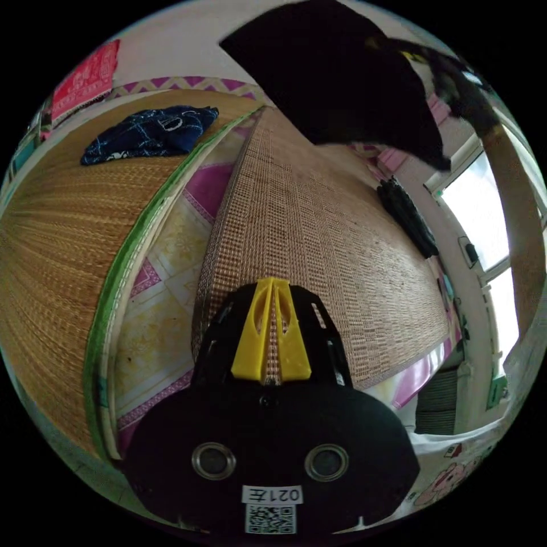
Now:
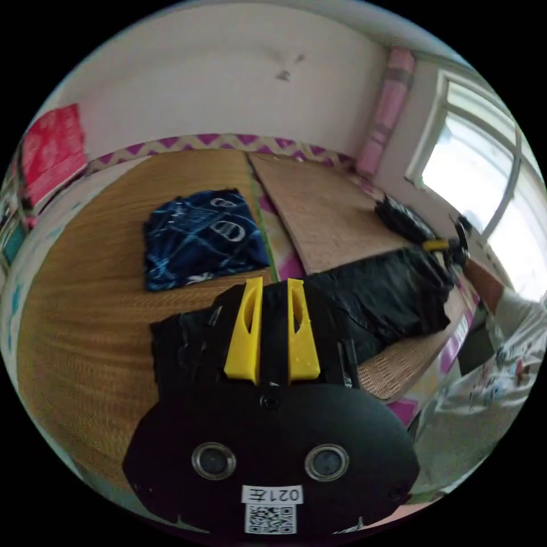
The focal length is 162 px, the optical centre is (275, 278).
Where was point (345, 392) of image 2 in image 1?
on the gripper
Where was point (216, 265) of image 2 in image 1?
[136, 145]
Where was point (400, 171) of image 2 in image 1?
[421, 178]
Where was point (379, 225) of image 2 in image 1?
[373, 198]
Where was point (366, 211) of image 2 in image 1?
[366, 185]
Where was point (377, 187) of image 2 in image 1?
hidden
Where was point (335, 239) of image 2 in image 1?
[302, 172]
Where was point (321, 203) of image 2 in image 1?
[311, 152]
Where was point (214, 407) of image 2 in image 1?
on the gripper
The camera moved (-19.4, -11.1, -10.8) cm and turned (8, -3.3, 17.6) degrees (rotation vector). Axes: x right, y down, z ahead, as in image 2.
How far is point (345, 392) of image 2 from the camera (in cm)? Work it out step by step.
Same point in image 1: it moves with the camera, so can't triangulate
Depth by eye ≈ 4.8 cm
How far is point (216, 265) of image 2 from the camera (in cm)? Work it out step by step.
Same point in image 1: (136, 145)
Lens distortion: too large to triangulate
Depth by eye ≈ 31.9 cm
